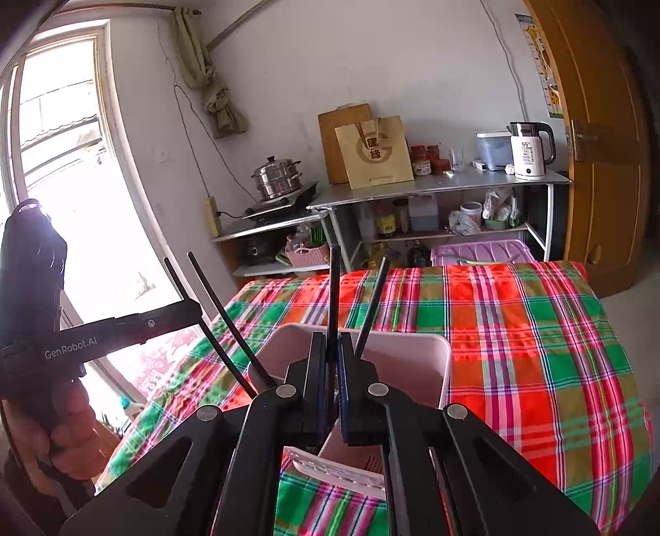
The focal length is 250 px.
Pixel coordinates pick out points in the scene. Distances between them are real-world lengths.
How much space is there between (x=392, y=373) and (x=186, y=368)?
40.3 centimetres

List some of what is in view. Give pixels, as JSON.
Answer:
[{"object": "kettle", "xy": [530, 150]}]

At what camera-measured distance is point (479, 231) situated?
1.156 meters

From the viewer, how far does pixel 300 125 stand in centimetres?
134.0

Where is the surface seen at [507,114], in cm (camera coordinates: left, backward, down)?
(-97.5, -90.1, -88.3)

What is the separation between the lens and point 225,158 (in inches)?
56.22

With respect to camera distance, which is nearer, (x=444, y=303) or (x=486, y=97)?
(x=444, y=303)

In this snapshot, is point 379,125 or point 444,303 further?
point 379,125

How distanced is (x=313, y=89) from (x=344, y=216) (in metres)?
0.816

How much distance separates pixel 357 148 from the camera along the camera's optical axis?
107.3 centimetres

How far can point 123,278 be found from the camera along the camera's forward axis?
2780 millimetres

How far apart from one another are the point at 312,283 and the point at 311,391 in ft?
1.538

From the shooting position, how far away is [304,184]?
5.008 ft

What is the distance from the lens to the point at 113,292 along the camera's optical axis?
96.02 inches

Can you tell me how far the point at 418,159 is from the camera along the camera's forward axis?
3.849 ft

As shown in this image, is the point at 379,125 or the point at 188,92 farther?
the point at 188,92

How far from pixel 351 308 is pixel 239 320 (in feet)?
0.795

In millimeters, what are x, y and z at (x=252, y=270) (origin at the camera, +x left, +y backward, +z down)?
(447, -1465, -40)
